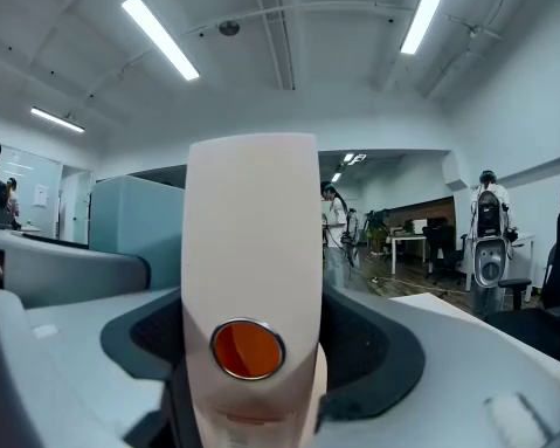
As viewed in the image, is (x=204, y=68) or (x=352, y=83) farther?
(x=352, y=83)

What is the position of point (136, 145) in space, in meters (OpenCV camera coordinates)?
(-3.194, -1.684, 2.910)

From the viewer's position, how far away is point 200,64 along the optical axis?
1925 mm

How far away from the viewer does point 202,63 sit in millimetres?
1910

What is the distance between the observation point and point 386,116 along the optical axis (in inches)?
90.47

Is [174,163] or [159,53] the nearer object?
[159,53]

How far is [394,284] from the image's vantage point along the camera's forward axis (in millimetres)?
2631

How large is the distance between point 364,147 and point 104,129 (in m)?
6.058

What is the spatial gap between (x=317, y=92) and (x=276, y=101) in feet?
2.315

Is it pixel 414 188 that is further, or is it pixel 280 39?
pixel 414 188

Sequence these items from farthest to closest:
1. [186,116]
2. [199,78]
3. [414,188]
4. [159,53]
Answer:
[414,188] → [186,116] → [199,78] → [159,53]

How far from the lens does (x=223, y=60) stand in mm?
1908

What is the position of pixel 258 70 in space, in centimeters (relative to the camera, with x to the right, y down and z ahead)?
(-27.9, -245.8, 220.0)

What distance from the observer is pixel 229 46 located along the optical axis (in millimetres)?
1673

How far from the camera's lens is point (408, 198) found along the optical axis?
388.8 cm

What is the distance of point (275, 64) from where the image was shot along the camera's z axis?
6.394 feet

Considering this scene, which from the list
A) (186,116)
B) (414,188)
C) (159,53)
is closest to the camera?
(159,53)

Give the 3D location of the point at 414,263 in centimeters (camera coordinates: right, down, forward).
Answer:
(308.2, 97.5, 361.9)

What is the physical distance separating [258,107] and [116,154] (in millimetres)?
3719

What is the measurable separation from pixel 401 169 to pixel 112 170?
287.32 inches

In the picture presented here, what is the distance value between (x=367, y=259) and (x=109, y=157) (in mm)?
7329

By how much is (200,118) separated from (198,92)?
548 mm

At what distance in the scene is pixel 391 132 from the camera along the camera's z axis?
229.5 centimetres
